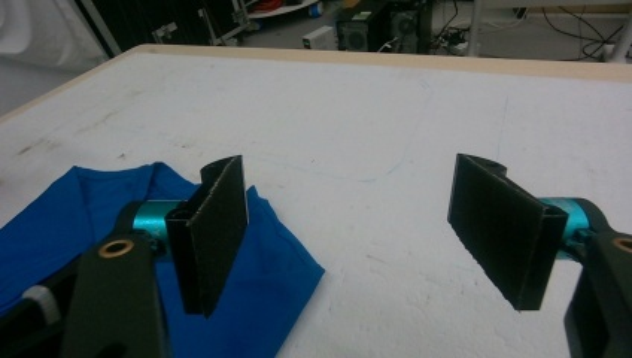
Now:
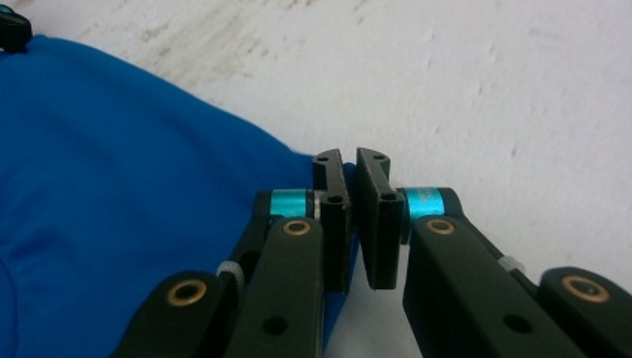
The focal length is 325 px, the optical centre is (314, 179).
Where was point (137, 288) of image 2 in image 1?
out of view
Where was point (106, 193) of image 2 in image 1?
out of view
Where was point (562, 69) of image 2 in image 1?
[382, 292]
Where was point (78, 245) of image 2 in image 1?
out of view
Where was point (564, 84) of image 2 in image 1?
[382, 306]
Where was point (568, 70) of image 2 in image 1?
[386, 294]
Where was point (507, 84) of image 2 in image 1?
[347, 304]
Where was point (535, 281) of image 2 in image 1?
out of view
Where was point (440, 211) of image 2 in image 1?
on the gripper
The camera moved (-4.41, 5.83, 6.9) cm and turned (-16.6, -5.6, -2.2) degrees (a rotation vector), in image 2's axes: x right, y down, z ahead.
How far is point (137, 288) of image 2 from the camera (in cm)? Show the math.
Same point in image 1: out of view, so can't triangulate
Depth by eye: about 11.4 cm
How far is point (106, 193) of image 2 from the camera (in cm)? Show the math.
Same point in image 1: out of view, so can't triangulate
Depth by eye: about 14.6 cm
